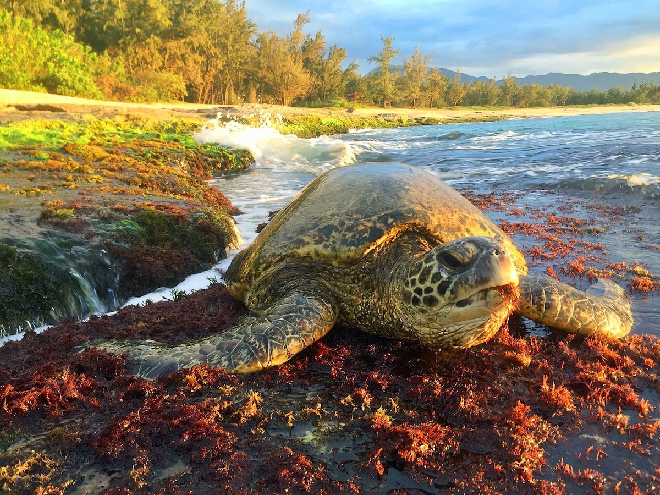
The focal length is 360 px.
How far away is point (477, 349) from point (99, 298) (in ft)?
14.9

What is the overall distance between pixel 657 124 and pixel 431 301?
142 ft

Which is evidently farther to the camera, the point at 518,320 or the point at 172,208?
the point at 172,208

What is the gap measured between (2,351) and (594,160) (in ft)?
60.0

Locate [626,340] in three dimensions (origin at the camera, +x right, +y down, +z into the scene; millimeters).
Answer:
(2426, 762, 2969)

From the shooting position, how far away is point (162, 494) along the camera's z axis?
1609 millimetres

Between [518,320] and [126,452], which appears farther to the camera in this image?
[518,320]

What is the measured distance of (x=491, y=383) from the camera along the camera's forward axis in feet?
8.10

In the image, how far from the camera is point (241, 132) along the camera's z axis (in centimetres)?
2303

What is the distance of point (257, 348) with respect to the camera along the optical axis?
8.54ft

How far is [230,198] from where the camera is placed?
11.2 meters

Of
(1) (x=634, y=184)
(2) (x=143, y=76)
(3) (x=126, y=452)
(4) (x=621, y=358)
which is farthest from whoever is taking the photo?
(2) (x=143, y=76)

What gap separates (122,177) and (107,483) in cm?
856

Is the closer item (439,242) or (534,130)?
(439,242)

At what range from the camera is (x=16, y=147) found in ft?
31.5

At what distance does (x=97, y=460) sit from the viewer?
1.78m

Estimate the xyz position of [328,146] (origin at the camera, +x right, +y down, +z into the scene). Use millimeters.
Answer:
(-85, -6278, 22469)

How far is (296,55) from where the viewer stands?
5672 centimetres

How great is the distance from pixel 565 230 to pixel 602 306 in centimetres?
414

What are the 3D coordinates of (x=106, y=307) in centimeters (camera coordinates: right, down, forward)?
(-292, 78, 475)

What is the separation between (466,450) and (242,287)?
106 inches

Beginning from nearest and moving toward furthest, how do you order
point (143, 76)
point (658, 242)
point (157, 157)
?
point (658, 242)
point (157, 157)
point (143, 76)

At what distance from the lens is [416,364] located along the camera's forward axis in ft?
8.81
